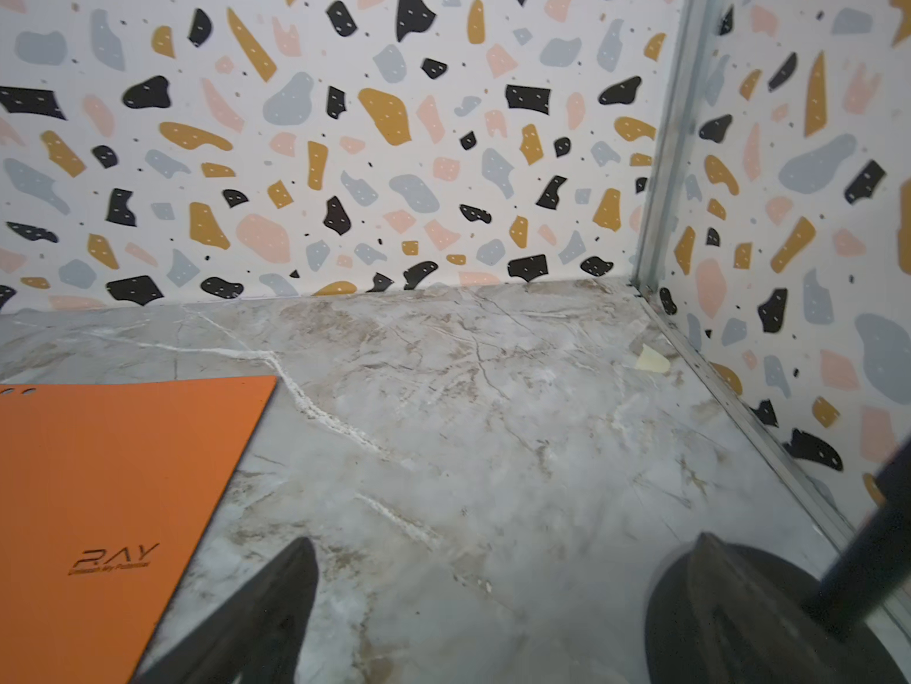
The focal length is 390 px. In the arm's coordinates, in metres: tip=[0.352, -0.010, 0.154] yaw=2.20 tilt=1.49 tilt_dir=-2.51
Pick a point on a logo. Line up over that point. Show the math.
Logo: pixel (116, 561)
Going straight down, the gripper lands: below the picture
Gap right in the picture ≈ -0.222 m
Gap up in the picture ≈ 0.076 m
Picture right, in the arm's axes = (cos(yaw), sin(yaw)) = (cos(2.20), sin(2.20)) = (-0.589, 0.808)
Picture up, in the arm's axes = (-sin(yaw), cos(yaw)) = (-0.808, -0.589)
Move = gap right × picture right + gap up × picture up = -0.222 × (-0.589, 0.808) + 0.076 × (-0.808, -0.589) = (0.069, -0.224) m
Target = tip + move = (0.352, -0.010) + (0.069, -0.224) = (0.421, -0.234) m
Length of the move = √(0.069² + (-0.224)²) = 0.234 m
Already lined up (within 0.02 m)? 0.234 ≥ 0.02, so no
